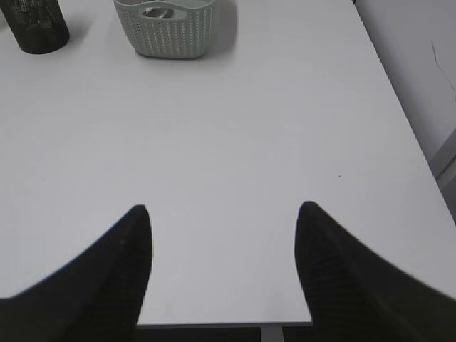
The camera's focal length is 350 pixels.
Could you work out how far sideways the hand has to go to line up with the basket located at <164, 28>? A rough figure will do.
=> Just about 3 inches left.
